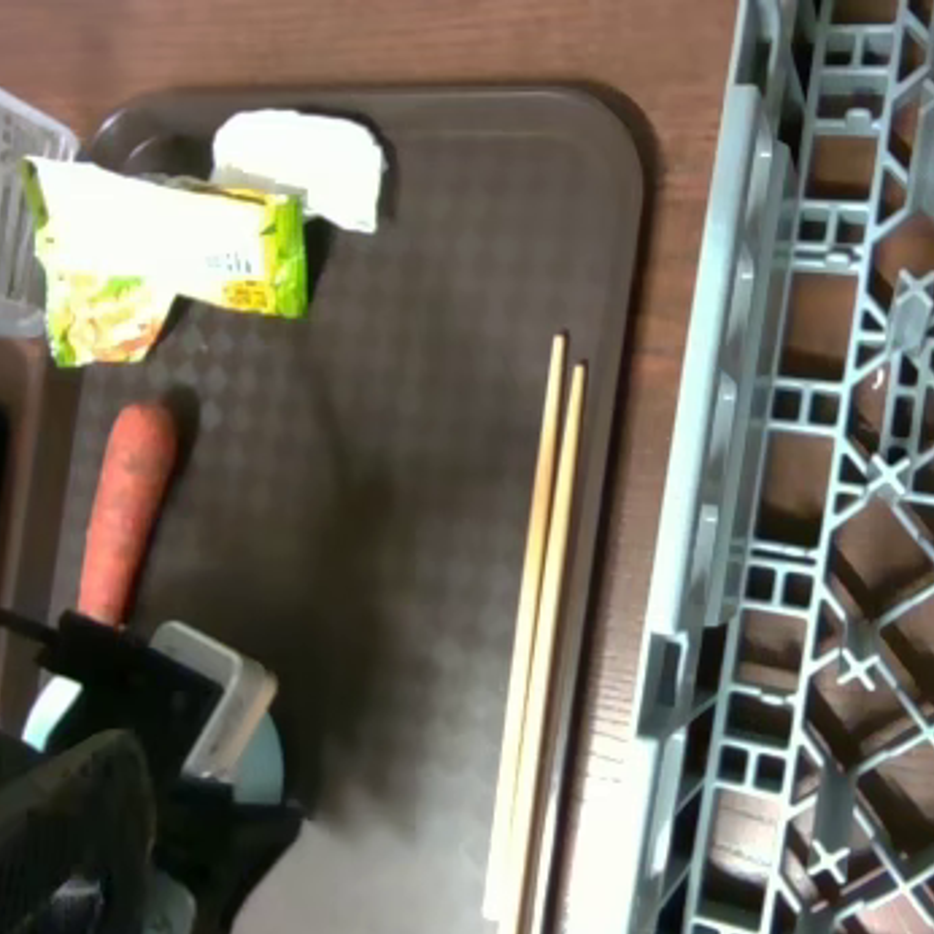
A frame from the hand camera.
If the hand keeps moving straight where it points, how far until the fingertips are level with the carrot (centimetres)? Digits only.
29.8

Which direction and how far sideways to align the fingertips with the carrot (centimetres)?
left by 20.4

